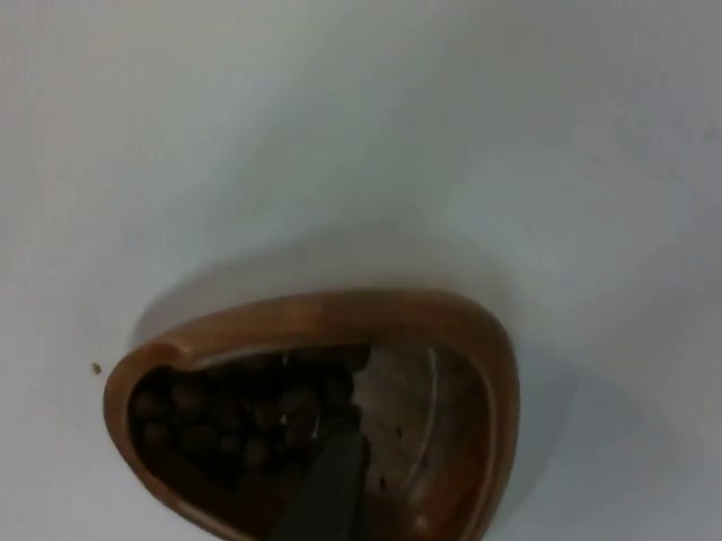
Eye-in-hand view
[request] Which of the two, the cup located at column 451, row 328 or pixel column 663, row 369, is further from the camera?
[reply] For the cup located at column 451, row 328 versus pixel column 663, row 369, the deeper object is pixel column 663, row 369.
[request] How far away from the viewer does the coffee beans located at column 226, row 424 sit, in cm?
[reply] In this image, the depth of the coffee beans located at column 226, row 424 is roughly 16.8 cm.
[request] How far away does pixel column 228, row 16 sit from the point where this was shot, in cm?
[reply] The distance from the camera to pixel column 228, row 16 is 16.0 cm.
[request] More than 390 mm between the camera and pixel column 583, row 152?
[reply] Nope.
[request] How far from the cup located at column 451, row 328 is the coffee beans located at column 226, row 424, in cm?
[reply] As the crow flies, the coffee beans located at column 226, row 424 to the cup located at column 451, row 328 is 6.0 cm.
